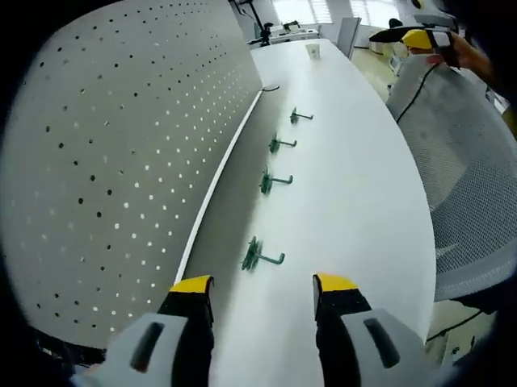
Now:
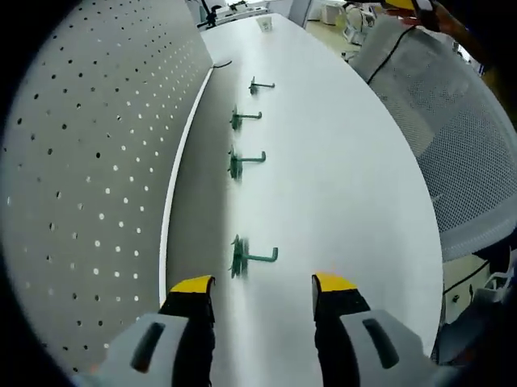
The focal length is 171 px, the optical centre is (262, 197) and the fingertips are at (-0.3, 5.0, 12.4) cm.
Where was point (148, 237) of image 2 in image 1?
[176, 239]
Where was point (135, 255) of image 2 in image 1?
[162, 251]
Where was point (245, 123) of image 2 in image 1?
[281, 148]
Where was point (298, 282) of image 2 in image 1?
[300, 285]
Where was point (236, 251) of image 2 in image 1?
[250, 248]
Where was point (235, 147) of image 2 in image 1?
[269, 168]
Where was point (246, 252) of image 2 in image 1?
[259, 252]
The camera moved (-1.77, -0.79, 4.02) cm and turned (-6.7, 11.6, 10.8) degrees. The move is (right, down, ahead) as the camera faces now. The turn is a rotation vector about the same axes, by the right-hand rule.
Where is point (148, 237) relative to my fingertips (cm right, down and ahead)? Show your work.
Same point in image 1: (176, 239)
Lens distortion: too large to triangulate
Estimated depth ≈ 16.3 cm
Right of the camera ≈ -13.3 cm
Down from the camera ≈ 4.7 cm
From the fingertips = (right, down, depth) - fingertips = (-13.3, 4.7, 16.3) - (-0.3, 5.0, 12.4) = (-13.0, -0.3, 3.9) cm
Would the fingertips close on that exact spot? no
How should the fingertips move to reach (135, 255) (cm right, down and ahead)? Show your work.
Same point in image 1: (162, 251)
Lens distortion: too large to triangulate
Estimated depth ≈ 13.8 cm
Right of the camera ≈ -13.6 cm
Down from the camera ≈ 6.3 cm
From the fingertips = (right, down, depth) - fingertips = (-13.6, 6.3, 13.8) - (-0.3, 5.0, 12.4) = (-13.3, 1.3, 1.4) cm
Would the fingertips close on that exact spot? no
